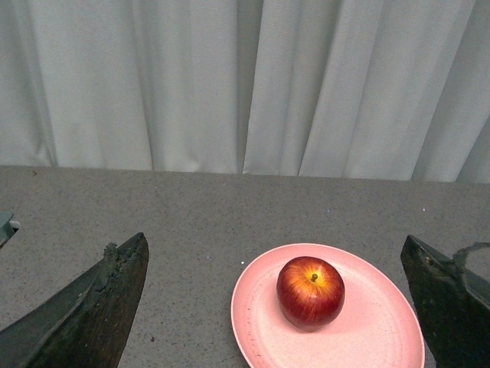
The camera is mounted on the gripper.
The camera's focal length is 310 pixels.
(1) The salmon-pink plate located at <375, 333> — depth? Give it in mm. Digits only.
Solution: 370
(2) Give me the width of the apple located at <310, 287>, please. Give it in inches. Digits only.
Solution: 3.2
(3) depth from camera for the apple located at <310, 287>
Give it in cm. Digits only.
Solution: 34.2
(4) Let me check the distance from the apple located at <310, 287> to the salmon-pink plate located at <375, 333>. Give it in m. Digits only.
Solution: 0.111
